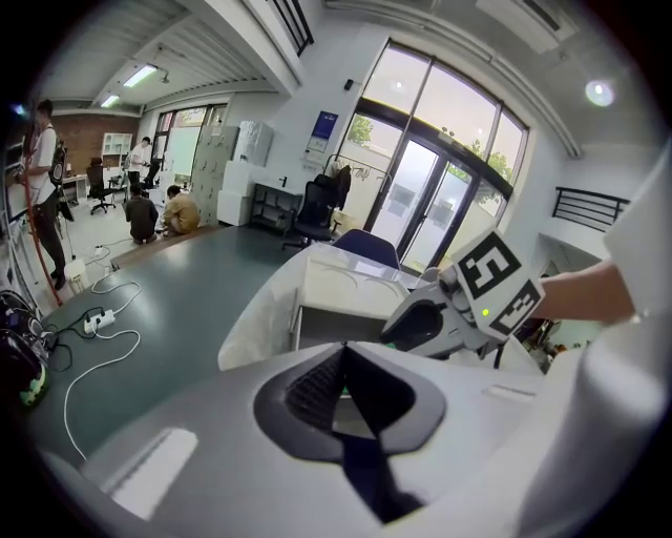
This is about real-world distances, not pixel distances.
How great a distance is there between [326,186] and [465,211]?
2679 mm

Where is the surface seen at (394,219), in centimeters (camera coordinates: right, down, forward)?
(102.1, -90.2, 277.7)

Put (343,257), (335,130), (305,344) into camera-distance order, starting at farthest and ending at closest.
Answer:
1. (335,130)
2. (343,257)
3. (305,344)

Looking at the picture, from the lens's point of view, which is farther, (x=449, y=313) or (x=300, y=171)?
(x=300, y=171)

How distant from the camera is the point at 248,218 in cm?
236.2

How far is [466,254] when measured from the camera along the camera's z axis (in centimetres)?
13.9

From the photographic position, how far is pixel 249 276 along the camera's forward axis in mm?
1451

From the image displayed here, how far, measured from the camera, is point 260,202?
236.8 centimetres

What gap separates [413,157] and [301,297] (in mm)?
3196

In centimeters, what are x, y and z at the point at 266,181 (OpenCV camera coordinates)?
(-122.4, -145.2, 232.5)

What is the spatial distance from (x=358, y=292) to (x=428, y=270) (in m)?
0.82

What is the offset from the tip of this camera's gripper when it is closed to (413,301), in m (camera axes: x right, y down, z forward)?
(0.096, -0.006, 0.098)

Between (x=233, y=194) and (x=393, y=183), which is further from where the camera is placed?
(x=393, y=183)

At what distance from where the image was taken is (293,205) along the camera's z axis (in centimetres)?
233.0

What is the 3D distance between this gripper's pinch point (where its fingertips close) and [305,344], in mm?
141

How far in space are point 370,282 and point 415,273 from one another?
10.316 feet

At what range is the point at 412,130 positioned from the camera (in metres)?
2.07

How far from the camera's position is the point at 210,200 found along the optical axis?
7.058 ft

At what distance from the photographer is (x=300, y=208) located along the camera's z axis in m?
2.31

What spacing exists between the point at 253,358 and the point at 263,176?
2.86m

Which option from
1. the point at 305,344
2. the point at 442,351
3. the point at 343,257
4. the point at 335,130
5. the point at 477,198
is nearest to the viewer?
the point at 442,351

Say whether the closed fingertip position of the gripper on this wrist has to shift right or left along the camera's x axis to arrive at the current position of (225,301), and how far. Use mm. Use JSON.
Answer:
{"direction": "left", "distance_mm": 925}

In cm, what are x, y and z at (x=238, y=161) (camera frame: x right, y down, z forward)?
(-156.6, -166.4, 195.1)

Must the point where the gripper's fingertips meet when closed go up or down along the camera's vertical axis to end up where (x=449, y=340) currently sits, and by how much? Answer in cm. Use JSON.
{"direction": "down", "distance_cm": 2.3}

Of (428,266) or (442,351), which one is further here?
(428,266)

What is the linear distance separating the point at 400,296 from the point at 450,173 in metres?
3.33

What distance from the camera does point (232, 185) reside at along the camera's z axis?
6.563 feet
